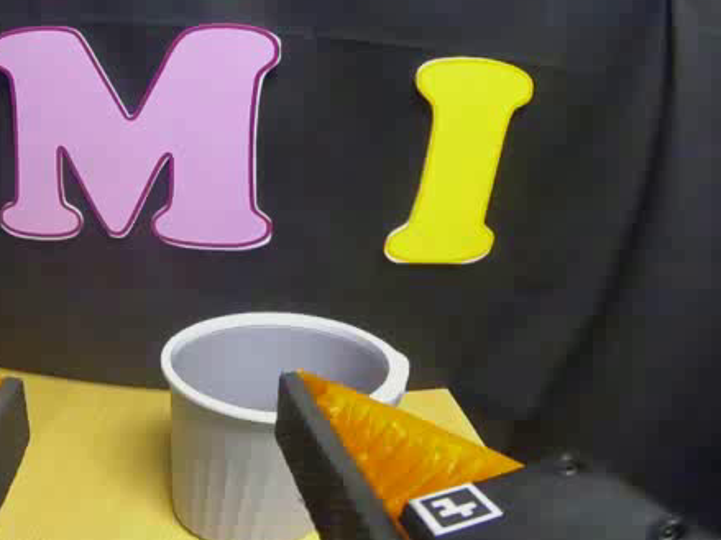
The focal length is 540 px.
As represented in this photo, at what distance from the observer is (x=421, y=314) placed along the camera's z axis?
2.497 feet

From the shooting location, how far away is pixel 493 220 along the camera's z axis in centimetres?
71.2

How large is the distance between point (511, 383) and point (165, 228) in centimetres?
65.5

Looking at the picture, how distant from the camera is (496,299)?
2.568 ft

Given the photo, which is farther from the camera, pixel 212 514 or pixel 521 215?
pixel 521 215

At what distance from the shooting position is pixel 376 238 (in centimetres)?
67.9

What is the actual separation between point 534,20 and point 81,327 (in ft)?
2.516

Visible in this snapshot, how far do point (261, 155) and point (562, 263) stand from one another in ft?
1.645

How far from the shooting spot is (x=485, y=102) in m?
0.624

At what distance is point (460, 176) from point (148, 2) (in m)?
0.449

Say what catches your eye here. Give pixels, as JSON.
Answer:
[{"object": "bin", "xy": [245, 440]}]

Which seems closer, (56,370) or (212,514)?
(212,514)

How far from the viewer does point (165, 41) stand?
48.9 centimetres

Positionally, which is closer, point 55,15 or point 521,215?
point 55,15

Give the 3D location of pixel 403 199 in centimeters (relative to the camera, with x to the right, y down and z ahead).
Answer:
(5.5, -9.7, 66.0)

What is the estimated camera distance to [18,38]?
1.427ft

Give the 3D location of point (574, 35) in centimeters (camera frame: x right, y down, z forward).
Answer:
(32.4, -32.0, 61.9)

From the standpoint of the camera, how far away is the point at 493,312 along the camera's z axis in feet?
2.606
